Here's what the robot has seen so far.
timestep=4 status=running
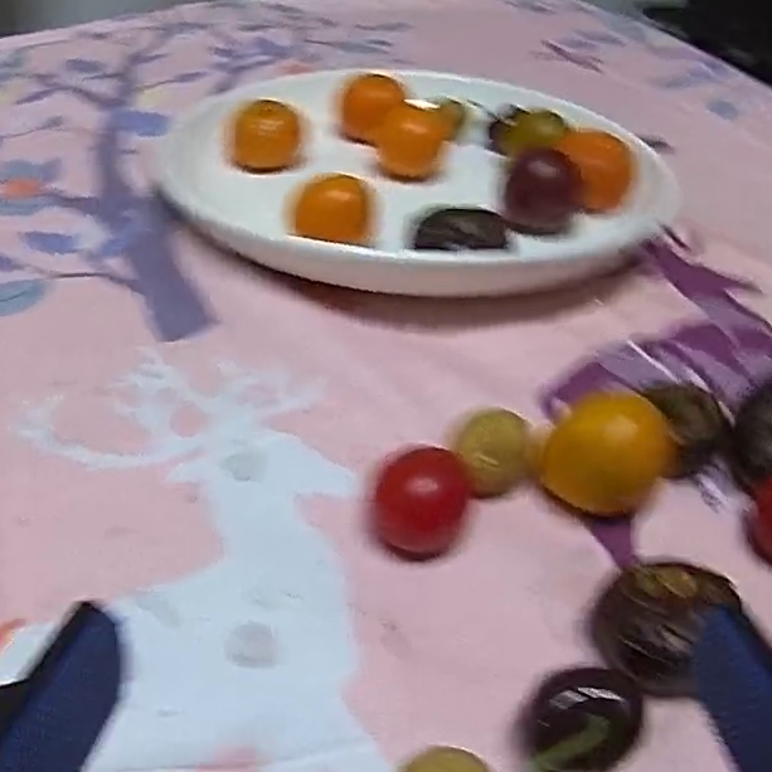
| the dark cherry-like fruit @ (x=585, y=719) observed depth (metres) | 0.161 |
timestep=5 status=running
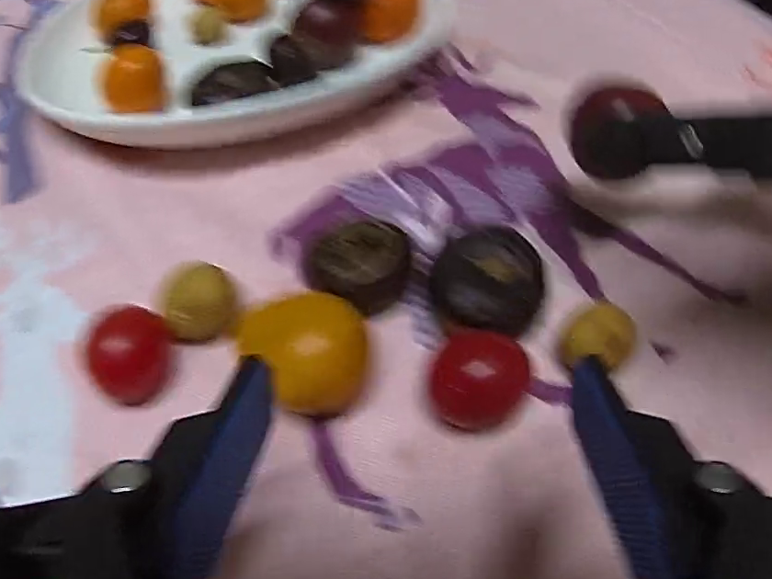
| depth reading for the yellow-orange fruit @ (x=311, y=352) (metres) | 0.149 |
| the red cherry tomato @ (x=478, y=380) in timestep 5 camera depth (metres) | 0.155 |
